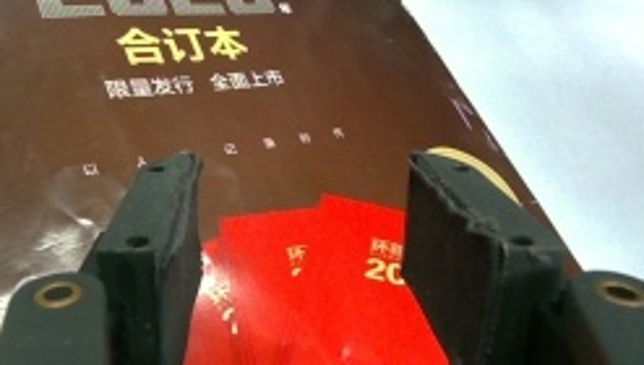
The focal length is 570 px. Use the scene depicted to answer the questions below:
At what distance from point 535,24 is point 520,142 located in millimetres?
91

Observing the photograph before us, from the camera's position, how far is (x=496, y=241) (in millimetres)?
75

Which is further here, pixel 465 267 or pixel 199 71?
pixel 199 71

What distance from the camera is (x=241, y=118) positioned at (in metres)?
0.162

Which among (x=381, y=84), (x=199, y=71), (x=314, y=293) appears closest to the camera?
(x=314, y=293)

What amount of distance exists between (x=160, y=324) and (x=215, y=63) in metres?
0.112

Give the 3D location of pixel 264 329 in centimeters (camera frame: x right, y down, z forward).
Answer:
(-1.4, 3.4, 13.2)

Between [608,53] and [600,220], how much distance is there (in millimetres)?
123

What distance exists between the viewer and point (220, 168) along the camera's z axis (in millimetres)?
150

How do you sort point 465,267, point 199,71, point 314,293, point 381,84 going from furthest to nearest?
point 381,84
point 199,71
point 314,293
point 465,267

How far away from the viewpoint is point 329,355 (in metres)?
0.137

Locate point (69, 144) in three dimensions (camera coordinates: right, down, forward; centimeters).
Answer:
(-6.2, -0.9, 13.2)

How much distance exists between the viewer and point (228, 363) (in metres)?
0.124

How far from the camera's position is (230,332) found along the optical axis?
12.8 centimetres

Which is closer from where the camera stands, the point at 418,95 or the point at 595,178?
the point at 418,95

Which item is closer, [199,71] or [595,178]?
[199,71]

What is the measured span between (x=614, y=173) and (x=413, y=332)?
13.9cm

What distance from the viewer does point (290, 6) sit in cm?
20.0

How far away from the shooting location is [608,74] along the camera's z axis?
29.2 cm

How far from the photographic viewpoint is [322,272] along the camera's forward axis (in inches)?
5.82

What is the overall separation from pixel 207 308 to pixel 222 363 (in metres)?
0.012

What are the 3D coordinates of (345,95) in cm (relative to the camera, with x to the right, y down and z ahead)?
(0.7, -2.9, 18.9)

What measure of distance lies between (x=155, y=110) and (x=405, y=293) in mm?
84
